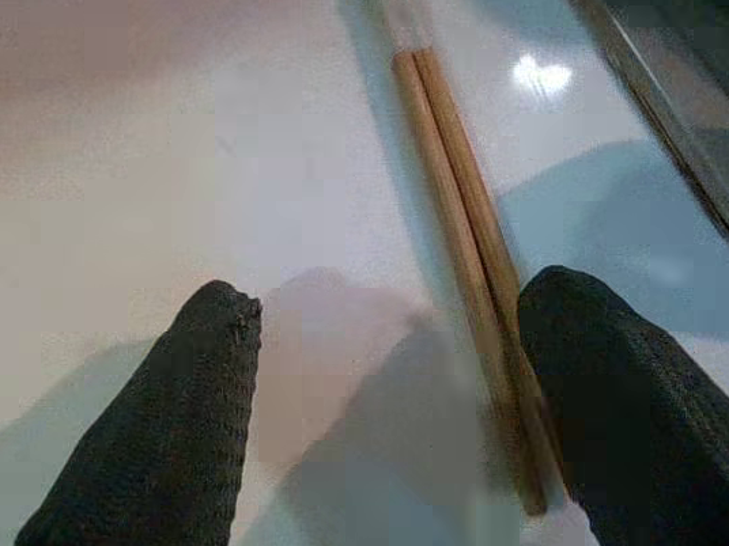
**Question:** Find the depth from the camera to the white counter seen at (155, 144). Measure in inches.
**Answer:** 5.9 in

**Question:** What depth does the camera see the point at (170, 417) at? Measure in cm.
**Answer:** 6.5 cm

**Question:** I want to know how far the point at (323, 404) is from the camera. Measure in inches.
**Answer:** 4.4 in

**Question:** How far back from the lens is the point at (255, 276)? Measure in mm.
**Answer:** 128 mm

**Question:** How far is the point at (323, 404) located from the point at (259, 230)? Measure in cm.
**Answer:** 4.8 cm

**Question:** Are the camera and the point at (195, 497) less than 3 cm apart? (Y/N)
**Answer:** N

